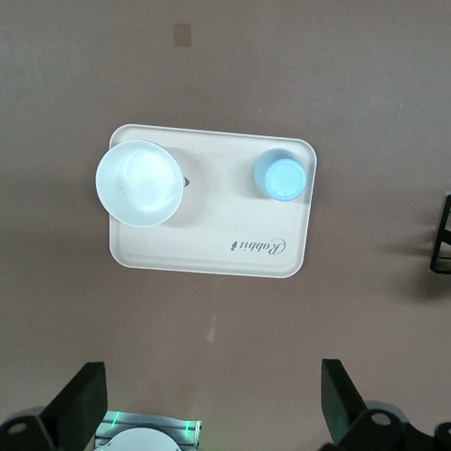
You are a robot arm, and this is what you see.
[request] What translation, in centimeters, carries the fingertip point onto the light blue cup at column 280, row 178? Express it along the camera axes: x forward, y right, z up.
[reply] [29.9, 6.3, 12.8]
